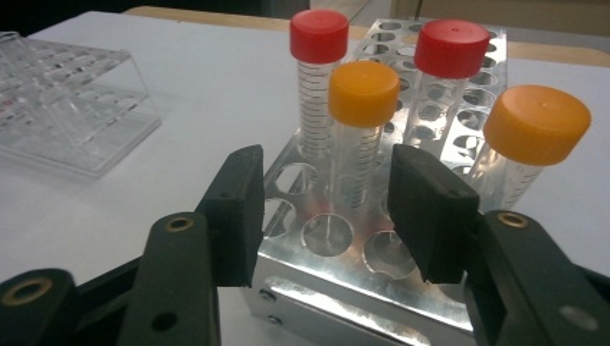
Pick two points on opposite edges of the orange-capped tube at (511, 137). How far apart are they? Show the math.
Actual size ≈ 1.8 cm
Edges: (489, 115), (542, 168)
Size in pixels = √((542 - 489)² + (168 - 115)²) = 75 px
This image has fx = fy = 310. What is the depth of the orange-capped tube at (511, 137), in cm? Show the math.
Depth = focal length × actual size / size in pixels = 310 × 1.8 / 75 = 7.4 cm
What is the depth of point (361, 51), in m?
0.23
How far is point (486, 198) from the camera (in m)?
0.09
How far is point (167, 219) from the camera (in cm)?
7.3
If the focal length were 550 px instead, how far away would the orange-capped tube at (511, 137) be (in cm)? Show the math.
Depth = focal length × actual size / size in pixels = 550 × 1.8 / 75 = 13.2 cm
